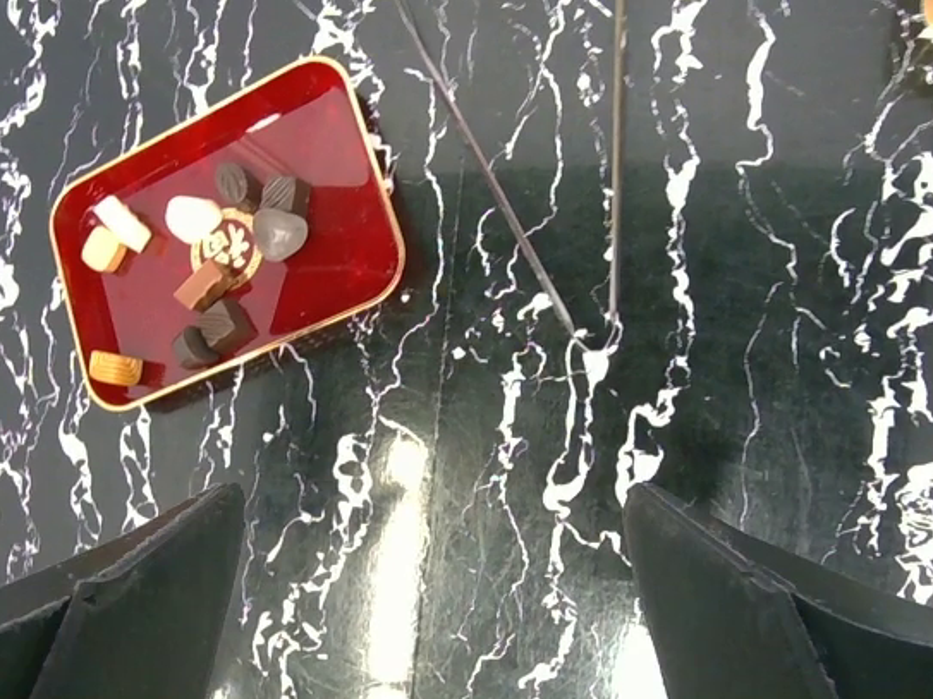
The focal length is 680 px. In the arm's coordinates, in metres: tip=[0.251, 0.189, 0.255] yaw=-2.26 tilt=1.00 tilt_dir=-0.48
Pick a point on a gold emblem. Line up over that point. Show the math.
Gold emblem: at (229, 244)
Spot straight below the gripper: (571, 488)
Gap right in the image: about -0.218 m
Gap up in the image: about 0.161 m
Image right, in the arm's axes = (cos(yaw), sin(yaw)) = (cos(-2.26), sin(-2.26)) = (-0.636, -0.772)
Image up, in the arm's axes = (-sin(yaw), cos(yaw)) = (0.772, -0.636)
Move = gap right * image right + gap up * image up = -0.218 * (-0.636, -0.772) + 0.161 * (0.772, -0.636) = (0.263, 0.066) m
Target = tip + move = (0.251, 0.189) + (0.263, 0.066) = (0.514, 0.255) m
Length of the move = sqrt(0.263^2 + 0.066^2) = 0.271 m
Lined up already (within 0.02 m)? 0.271 >= 0.02, so no
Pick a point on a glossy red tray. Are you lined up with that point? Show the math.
Glossy red tray: at (292, 124)
Spot straight below the gripper: (571, 488)
Gap right in the image: about -0.172 m
Gap up in the image: about 0.237 m
Image right, in the arm's axes = (cos(yaw), sin(yaw)) = (cos(-2.26), sin(-2.26)) = (-0.636, -0.772)
Image up, in the arm's axes = (-sin(yaw), cos(yaw)) = (0.772, -0.636)
Move = gap right * image right + gap up * image up = -0.172 * (-0.636, -0.772) + 0.237 * (0.772, -0.636) = (0.292, -0.018) m
Target = tip + move = (0.251, 0.189) + (0.292, -0.018) = (0.543, 0.171) m
Length of the move = sqrt(0.292^2 + (-0.018)^2) = 0.293 m
Lined up (within 0.02 m)? 0.293 >= 0.02, so no
